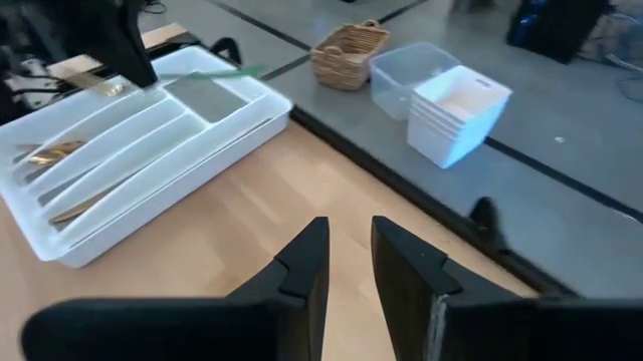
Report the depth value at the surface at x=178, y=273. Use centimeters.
about 40.1 cm
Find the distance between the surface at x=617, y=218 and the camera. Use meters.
about 1.451 m
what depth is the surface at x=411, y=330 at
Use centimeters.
about 7.4 cm
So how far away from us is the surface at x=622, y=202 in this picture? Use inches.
about 59.3 in
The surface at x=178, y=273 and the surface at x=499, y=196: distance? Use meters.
about 1.528 m
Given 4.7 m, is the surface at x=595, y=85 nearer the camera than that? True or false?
true
